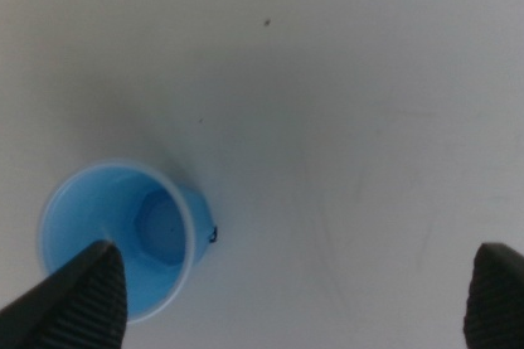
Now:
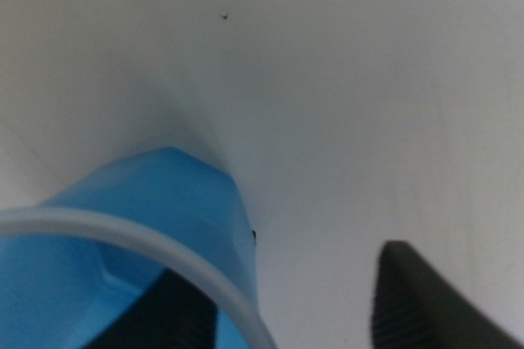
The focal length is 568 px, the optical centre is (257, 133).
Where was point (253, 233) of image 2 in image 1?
[215, 230]
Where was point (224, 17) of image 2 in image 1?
[203, 127]
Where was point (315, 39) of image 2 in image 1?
[243, 135]
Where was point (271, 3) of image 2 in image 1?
[223, 120]
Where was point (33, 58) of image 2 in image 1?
[120, 147]
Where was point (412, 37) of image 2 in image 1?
[287, 133]
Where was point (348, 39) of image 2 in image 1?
[258, 135]
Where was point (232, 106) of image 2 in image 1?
[206, 167]
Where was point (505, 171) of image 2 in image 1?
[338, 197]
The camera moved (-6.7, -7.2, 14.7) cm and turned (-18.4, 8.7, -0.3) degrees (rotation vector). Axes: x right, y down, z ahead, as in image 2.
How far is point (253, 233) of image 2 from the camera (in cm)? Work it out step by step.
In image 1: (215, 230)
Lens distortion: small
Without the rotation = (215, 230) rotated by (18.4, -8.7, 0.3) degrees = (126, 45)
Shift in y = 45 − 233 = -188 px
Pixels from centre = 45 − 133 = -88 px
Depth = (focal length × move down − pixels from centre × move ahead) / shift = (568 × (-7.2) − (-88) × 14.7) / (-188) = (-4089.6 − (-1293.6)) / (-188) = -2796 / (-188) = 14.9 cm
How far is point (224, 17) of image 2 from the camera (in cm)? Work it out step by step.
In image 1: (203, 127)
Lens distortion: small
Without the rotation = (203, 127) rotated by (18.4, -8.7, 0.3) degrees = (108, -66)
Shift in x = 108 − 224 = -116 px
Pixels from centre = 108 − 257 = -149 px
Depth = (focal length × move right − pixels from centre × move ahead) / shift = (568 × (-6.7) − (-149) × 14.7) / (-116) = (-3805.6 − (-2190.3)) / (-116) = -1615.3 / (-116) = 13.9 cm
